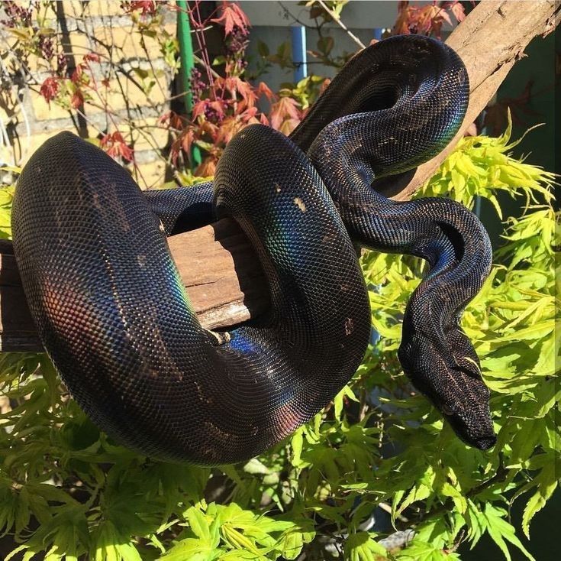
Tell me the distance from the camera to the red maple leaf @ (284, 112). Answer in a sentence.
From the lens, the red maple leaf @ (284, 112) is about 804 mm away.
